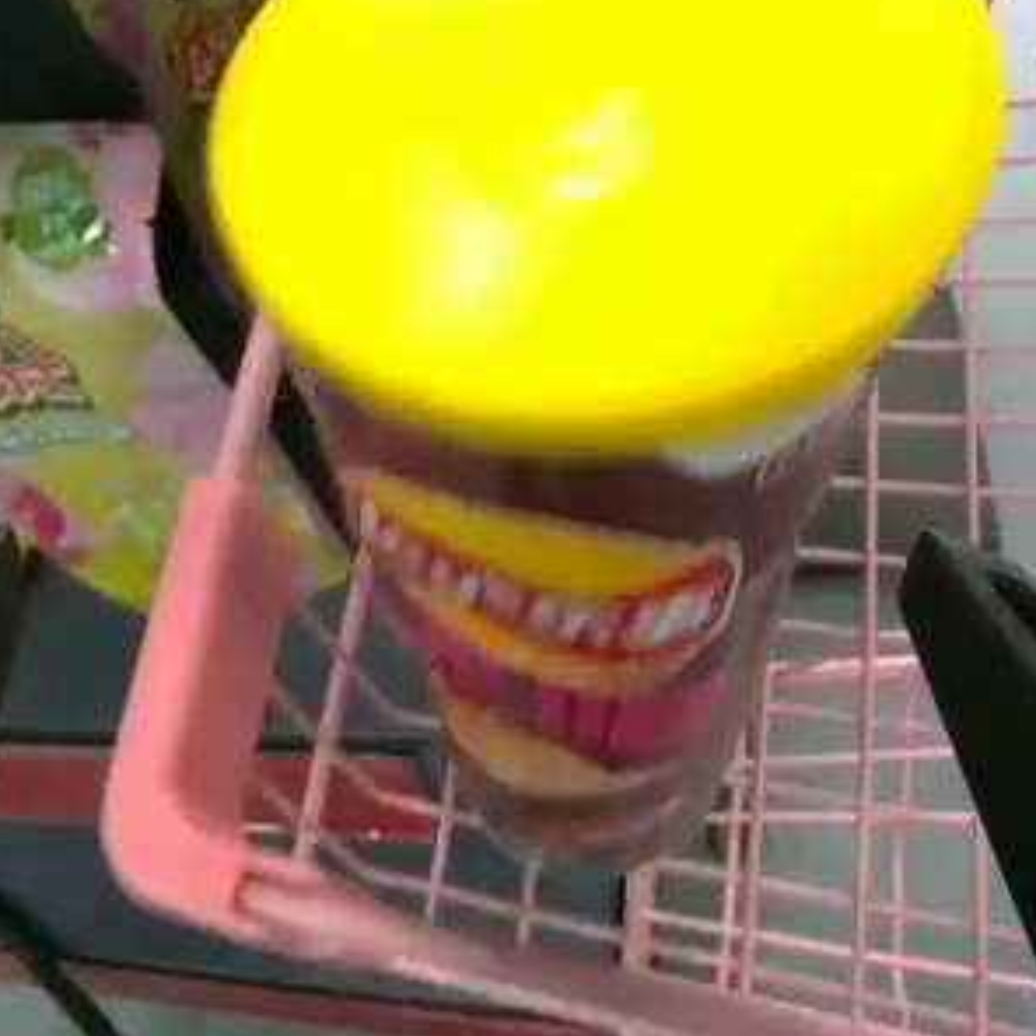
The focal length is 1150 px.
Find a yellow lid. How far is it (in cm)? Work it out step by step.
Position in the image: (596, 190)
Opposite edges: (218, 213), (971, 213)
Apparent size = 971 - 218 = 753 px
Real size ≈ 6.3 cm
Distance = focal length × real size / apparent size = 1150 × 6.3 / 753 = 9.6 cm
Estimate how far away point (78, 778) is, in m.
0.484
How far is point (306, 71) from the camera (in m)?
0.108
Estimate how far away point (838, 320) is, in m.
0.090
